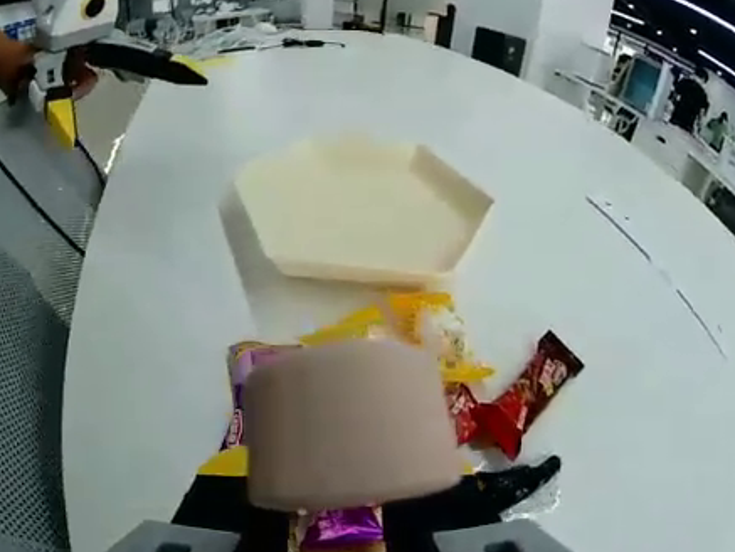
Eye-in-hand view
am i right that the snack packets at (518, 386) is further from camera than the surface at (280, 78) No
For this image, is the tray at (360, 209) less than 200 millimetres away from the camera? No
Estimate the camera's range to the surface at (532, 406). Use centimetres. That's 18.1 centimetres.
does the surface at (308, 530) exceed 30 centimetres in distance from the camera No
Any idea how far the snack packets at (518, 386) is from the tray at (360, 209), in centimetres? Estimated: 19.4 centimetres.
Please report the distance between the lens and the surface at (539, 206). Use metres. 0.371 metres, roughly.
